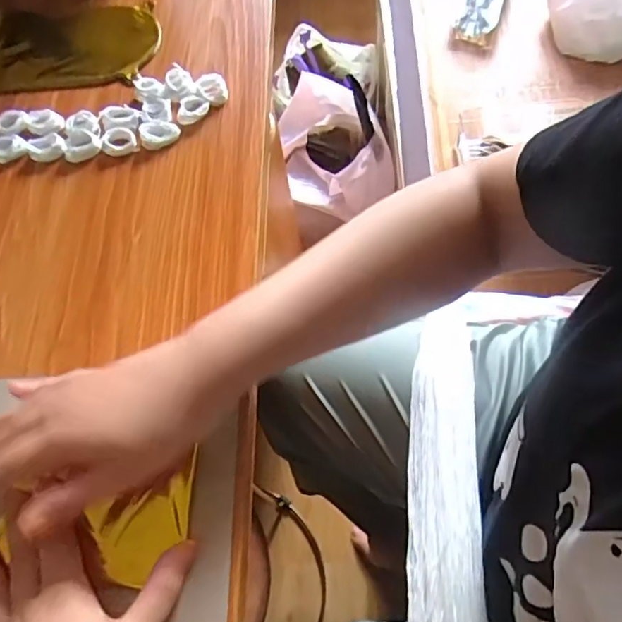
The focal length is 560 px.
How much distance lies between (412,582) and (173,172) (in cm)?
40.9

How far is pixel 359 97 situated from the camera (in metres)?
1.019

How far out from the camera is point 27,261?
45.3cm

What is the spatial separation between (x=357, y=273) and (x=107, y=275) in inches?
8.36

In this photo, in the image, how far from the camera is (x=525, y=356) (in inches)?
22.78

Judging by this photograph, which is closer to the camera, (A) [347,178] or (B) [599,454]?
(B) [599,454]

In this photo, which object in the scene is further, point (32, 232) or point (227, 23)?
point (227, 23)

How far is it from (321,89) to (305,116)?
8.5cm

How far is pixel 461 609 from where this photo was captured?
1.518 feet

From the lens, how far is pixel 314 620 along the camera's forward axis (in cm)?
100.4

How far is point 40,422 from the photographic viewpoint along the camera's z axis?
0.336 m

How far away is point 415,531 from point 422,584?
1.65 inches

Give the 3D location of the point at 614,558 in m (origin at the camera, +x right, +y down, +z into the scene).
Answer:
(0.141, 0.115, 0.261)

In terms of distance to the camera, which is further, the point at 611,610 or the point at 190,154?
the point at 190,154

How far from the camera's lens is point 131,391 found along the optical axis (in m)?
0.332

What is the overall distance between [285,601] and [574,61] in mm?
1073

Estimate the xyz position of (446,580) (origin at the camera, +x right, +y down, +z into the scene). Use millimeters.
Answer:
(114, 226, 477)

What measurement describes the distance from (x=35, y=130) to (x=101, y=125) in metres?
0.062

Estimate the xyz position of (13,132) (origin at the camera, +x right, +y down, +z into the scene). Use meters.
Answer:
(-0.270, -0.163, 0.510)

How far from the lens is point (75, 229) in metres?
0.468

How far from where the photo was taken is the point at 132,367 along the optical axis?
1.141ft

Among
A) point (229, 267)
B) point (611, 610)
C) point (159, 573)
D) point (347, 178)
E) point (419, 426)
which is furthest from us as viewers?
point (347, 178)

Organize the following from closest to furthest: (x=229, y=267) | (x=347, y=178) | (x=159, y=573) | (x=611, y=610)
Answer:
1. (x=611, y=610)
2. (x=159, y=573)
3. (x=229, y=267)
4. (x=347, y=178)
